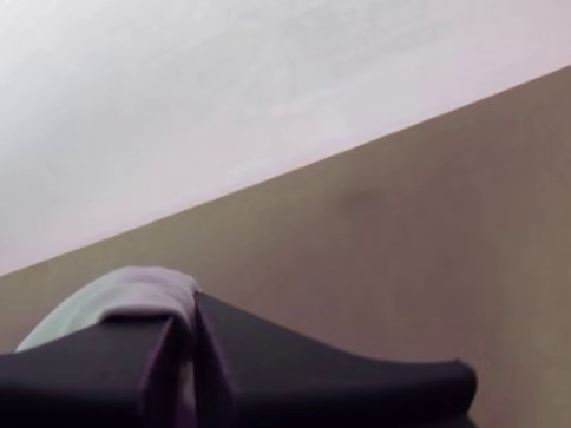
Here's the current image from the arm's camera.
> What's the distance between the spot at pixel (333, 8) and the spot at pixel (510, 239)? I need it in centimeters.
~16.5 cm
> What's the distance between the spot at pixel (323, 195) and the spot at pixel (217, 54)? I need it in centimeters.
~11.0 cm
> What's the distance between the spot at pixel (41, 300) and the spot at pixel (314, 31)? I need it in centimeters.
~31.2 cm
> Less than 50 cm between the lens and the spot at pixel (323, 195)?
yes
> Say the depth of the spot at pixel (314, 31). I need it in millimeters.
~234 mm
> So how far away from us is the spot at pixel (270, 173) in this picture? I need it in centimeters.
~30.6 cm
